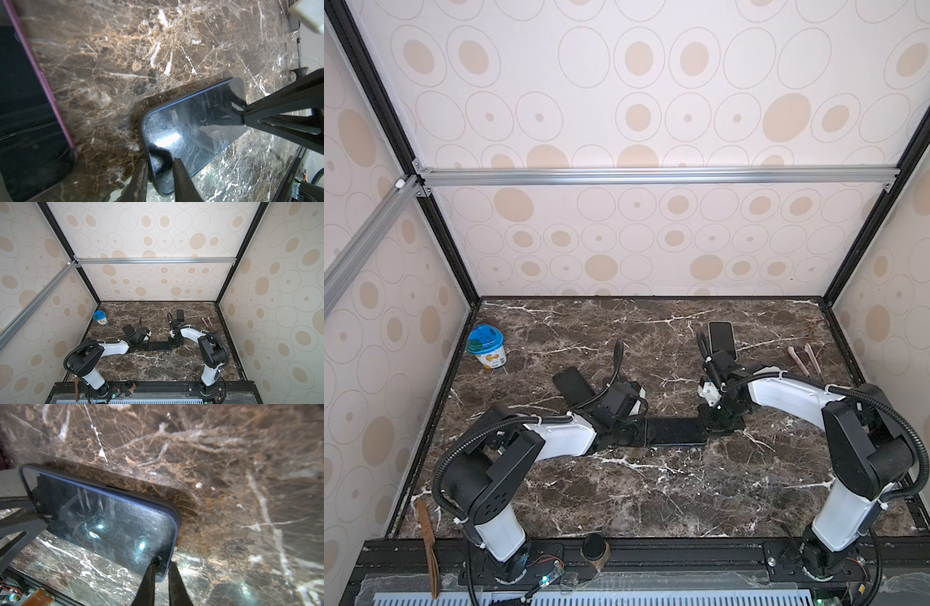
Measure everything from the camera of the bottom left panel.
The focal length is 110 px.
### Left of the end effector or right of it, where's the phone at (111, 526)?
left

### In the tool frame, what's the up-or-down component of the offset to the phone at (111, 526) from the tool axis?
30 mm up

